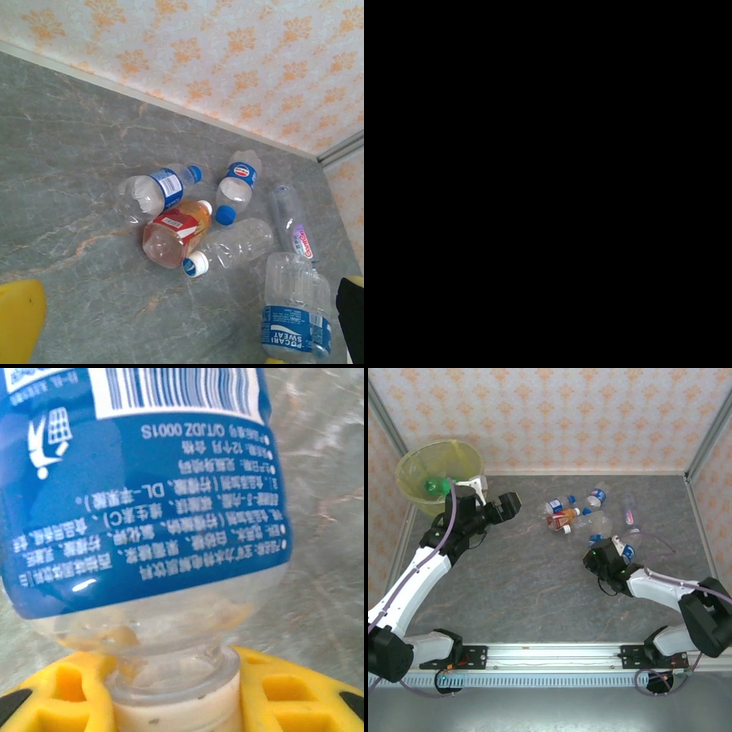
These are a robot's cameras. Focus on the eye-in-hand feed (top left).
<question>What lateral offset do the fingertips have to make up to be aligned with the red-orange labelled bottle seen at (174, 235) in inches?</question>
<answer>0.7 inches to the left</answer>
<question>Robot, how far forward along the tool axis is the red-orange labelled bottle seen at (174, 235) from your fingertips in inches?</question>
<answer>8.8 inches</answer>
